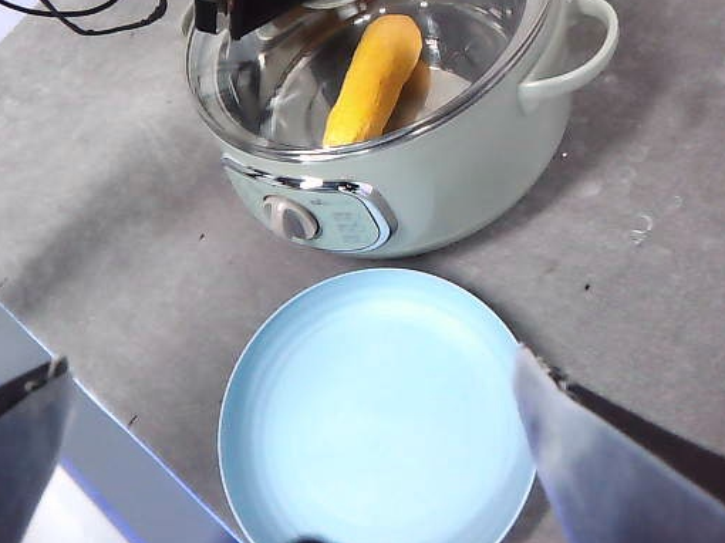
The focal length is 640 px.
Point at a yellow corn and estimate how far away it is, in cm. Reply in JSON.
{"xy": [374, 77], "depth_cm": 44.0}
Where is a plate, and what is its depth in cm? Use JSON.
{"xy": [374, 422], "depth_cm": 40.7}
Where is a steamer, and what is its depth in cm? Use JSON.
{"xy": [474, 181], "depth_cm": 38.0}
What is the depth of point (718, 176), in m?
0.404
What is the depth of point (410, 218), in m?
0.394
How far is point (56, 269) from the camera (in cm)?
59.3
